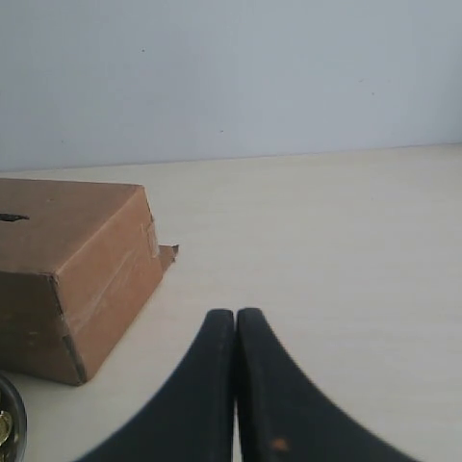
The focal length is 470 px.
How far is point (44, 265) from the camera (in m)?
0.319
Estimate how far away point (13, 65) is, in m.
0.652
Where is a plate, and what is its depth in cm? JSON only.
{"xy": [10, 399], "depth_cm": 33.9}
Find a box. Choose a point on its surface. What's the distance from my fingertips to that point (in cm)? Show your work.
Where the fingertips would meet: pixel (235, 345), depth ≈ 12.0 cm
Box: pixel (38, 274), depth ≈ 31.3 cm
Forward = object depth - fingertip depth = 31.3 - 12.0 = 19.3 cm
Right of the fingertips ≈ -12.6 cm
Down from the fingertips ≈ 0.7 cm
Total distance = √(forward² + right² + down²) = √(19.3² + (-12.6)² + 0.7²) = 23.1 cm
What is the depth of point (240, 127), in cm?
66.6
